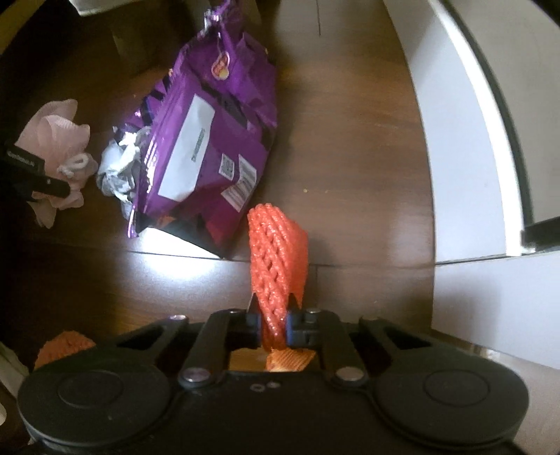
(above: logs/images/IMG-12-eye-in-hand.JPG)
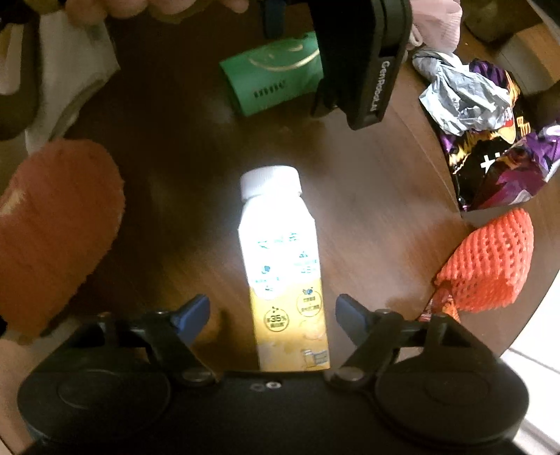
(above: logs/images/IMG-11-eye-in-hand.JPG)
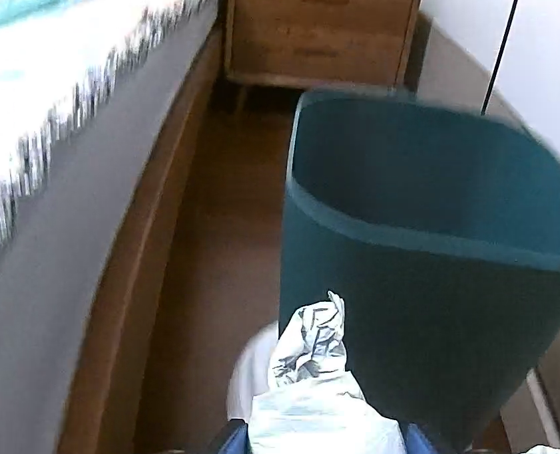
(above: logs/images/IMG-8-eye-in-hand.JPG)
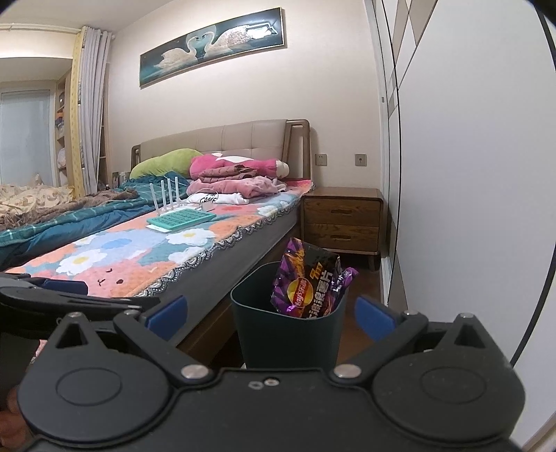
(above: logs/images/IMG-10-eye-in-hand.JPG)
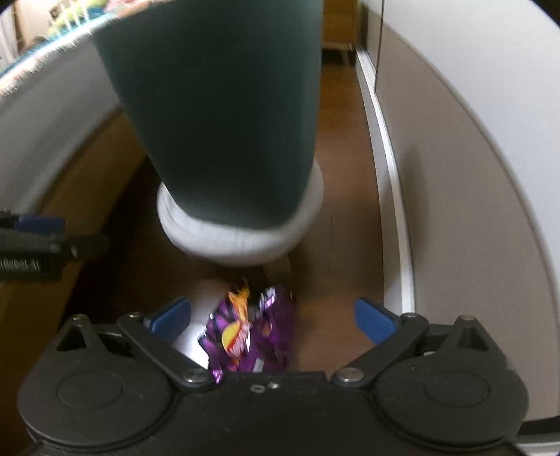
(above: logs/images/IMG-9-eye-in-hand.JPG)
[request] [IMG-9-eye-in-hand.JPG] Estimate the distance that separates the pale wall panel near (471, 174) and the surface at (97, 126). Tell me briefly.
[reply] About 0.558m.
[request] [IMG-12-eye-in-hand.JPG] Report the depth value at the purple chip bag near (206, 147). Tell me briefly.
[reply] Roughly 0.145m.
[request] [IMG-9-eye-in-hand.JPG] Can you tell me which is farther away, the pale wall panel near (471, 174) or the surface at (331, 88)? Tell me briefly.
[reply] I'd go with the surface at (331, 88).
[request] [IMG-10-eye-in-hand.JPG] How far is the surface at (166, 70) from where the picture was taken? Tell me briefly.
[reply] Approximately 1.907m.
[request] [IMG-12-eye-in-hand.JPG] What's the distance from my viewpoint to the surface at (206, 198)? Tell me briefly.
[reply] Its depth is about 0.156m.
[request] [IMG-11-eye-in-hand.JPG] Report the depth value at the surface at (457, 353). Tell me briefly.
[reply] Looks like 0.057m.
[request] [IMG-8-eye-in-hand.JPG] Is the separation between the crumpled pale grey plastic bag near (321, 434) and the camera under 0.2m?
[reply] yes
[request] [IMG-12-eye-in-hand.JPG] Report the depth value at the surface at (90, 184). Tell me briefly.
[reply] 0.239m or so.
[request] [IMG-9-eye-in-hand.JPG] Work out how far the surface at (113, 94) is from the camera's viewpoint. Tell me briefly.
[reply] I'd estimate 0.354m.
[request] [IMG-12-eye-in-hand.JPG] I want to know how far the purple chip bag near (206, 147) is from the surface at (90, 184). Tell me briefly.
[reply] About 0.199m, straight-line.
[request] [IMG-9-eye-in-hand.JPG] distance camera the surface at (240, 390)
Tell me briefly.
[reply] That's 0.052m.
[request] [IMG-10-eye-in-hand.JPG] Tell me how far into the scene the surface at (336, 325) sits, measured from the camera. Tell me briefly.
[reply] Approximately 0.431m.
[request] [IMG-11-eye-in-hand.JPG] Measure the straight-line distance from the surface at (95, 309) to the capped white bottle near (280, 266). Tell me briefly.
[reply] My estimate is 0.184m.
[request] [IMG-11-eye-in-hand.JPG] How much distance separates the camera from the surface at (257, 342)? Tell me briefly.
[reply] The surface at (257, 342) sits about 0.158m away.
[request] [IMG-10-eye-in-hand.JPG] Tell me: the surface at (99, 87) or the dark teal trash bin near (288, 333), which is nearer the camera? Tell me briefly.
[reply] I'd say the dark teal trash bin near (288, 333).
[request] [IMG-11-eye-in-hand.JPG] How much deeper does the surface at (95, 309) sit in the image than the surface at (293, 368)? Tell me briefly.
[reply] The gap is 0.042m.
